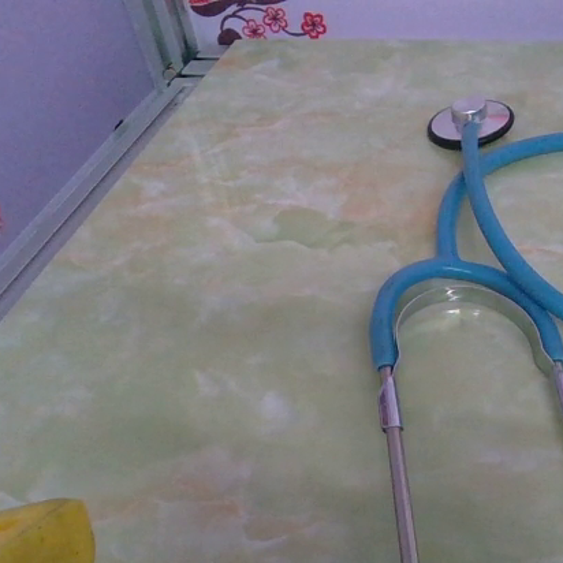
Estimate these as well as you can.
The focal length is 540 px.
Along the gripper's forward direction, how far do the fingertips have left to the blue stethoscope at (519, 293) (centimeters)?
The blue stethoscope at (519, 293) is 11.8 cm ahead.
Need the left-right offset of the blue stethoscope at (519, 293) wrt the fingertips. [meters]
For the blue stethoscope at (519, 293): 0.061 m to the right.
